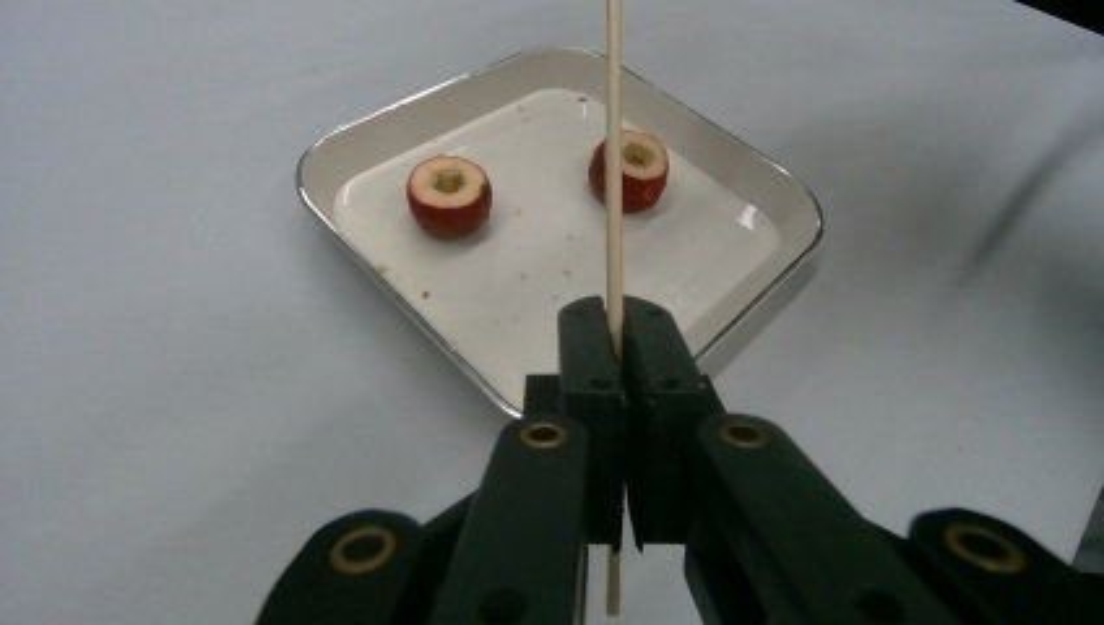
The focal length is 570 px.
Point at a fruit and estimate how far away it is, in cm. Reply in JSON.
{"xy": [446, 183], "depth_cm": 20.2}
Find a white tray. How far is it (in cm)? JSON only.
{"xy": [725, 235], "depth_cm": 22.0}
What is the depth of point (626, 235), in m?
0.21
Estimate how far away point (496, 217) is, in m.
0.21
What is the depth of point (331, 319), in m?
0.18
